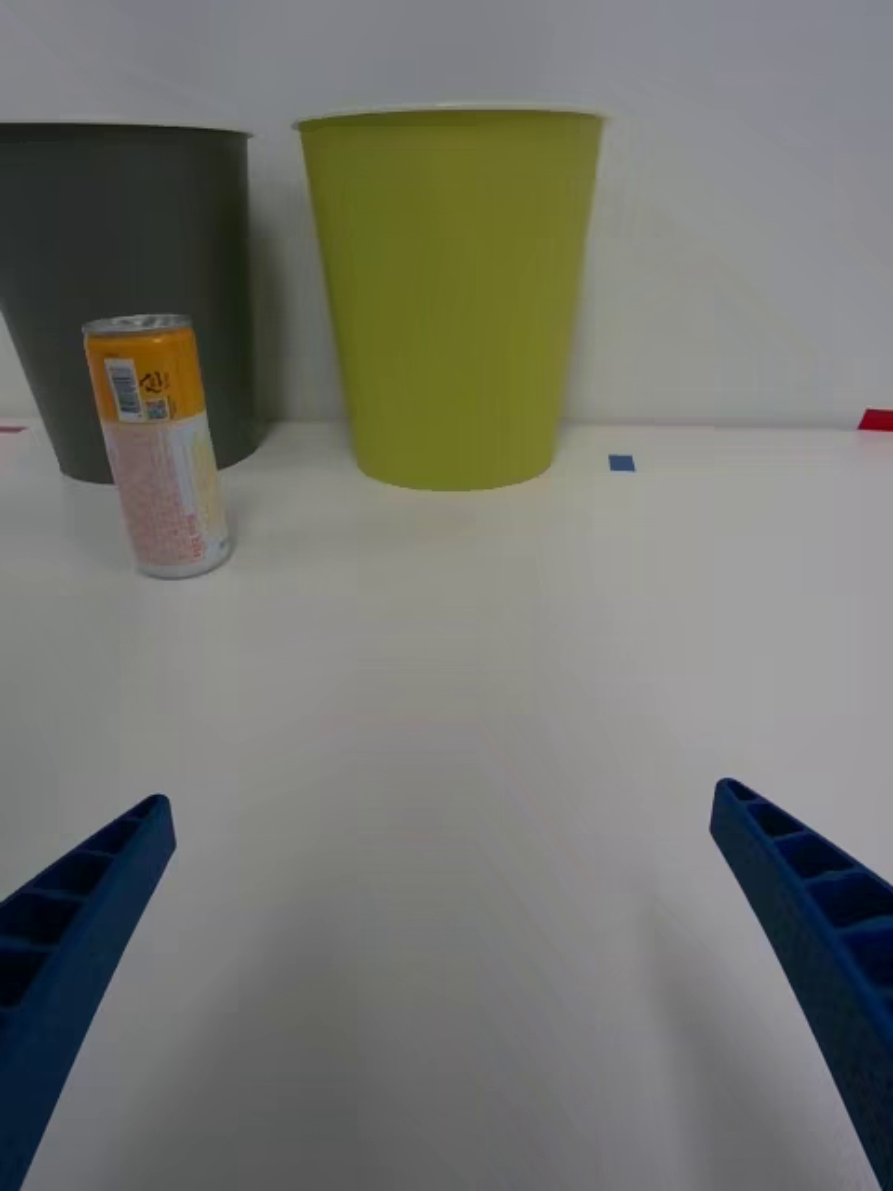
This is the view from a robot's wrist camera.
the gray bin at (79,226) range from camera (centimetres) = 44.7
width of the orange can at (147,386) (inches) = 2.0
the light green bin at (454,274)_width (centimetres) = 16.7
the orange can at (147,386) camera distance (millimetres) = 352
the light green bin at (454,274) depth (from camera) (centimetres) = 44.3
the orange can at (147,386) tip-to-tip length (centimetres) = 13.5
